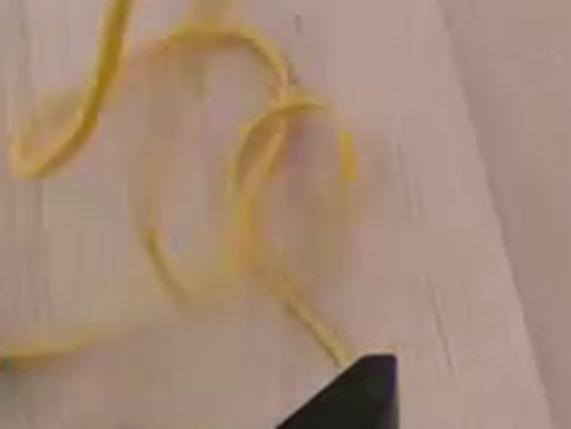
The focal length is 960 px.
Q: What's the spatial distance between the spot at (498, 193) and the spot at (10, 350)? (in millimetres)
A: 106
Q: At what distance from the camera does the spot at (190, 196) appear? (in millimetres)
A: 210
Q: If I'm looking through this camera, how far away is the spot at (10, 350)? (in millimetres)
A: 196
